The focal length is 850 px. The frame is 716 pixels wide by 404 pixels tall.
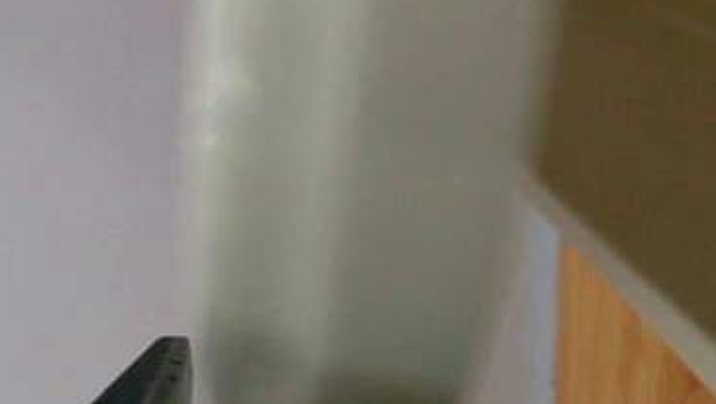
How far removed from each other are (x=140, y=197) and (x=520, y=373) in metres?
0.313

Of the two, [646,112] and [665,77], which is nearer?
[646,112]

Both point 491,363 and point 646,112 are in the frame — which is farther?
point 491,363

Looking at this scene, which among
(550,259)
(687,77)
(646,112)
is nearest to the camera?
(646,112)

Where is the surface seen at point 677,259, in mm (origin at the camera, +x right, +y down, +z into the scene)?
(67, 13, 188)

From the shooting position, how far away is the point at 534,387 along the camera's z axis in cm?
65.0

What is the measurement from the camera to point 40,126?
507 millimetres

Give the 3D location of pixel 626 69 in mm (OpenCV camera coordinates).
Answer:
(87, -43, 291)

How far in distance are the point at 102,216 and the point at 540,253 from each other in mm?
302

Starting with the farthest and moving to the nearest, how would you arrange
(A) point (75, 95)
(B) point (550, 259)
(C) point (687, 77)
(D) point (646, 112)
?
(B) point (550, 259) → (A) point (75, 95) → (C) point (687, 77) → (D) point (646, 112)

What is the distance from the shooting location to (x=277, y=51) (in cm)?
7.0

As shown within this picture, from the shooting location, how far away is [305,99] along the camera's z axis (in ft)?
0.227

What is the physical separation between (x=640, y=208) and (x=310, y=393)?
0.150 m

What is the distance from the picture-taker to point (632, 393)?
1.681 feet

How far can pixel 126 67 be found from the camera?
508 mm

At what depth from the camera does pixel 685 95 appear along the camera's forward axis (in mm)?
268

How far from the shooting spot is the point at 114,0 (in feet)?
1.619

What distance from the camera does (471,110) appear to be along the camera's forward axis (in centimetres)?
6.8

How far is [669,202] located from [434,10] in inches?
6.29

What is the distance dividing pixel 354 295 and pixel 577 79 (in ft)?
0.766

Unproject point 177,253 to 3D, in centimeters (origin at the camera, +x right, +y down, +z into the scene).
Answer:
(-12.1, 3.5, 55.5)

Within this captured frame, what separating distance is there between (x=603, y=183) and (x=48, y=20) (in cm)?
37.4
